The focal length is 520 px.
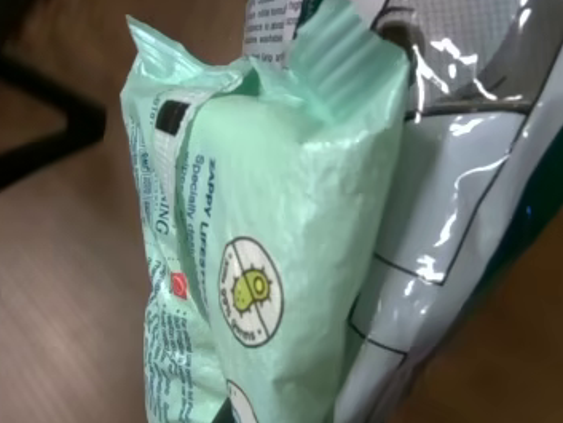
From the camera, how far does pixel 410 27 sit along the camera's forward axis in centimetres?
6.3

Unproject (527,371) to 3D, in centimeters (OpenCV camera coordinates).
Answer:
(11.8, 7.7, 24.1)

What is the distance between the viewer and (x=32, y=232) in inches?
13.69

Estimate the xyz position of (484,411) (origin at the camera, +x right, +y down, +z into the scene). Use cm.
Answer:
(9.9, 9.7, 24.4)

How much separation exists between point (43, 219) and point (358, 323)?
32.6 cm

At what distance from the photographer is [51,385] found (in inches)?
12.82

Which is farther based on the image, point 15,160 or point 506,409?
point 506,409

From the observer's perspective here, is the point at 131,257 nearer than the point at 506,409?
No

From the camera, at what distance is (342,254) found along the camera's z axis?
2.36 inches

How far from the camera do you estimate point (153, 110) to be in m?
0.092

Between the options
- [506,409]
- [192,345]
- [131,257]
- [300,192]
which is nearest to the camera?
[300,192]

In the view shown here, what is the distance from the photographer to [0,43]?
1.258ft

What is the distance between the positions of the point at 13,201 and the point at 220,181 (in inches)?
13.14

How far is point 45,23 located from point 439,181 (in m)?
0.385

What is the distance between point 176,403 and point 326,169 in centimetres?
7.1

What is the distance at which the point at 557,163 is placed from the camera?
0.190ft

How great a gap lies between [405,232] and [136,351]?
0.915 ft

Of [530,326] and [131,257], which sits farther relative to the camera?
[131,257]

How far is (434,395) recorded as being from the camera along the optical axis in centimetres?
25.3

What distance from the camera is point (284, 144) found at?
6.3 cm

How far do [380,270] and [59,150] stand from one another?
173mm

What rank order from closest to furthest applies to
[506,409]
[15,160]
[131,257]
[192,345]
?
1. [192,345]
2. [15,160]
3. [506,409]
4. [131,257]

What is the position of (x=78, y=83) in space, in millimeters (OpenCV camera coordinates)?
(-136, -86, 355)
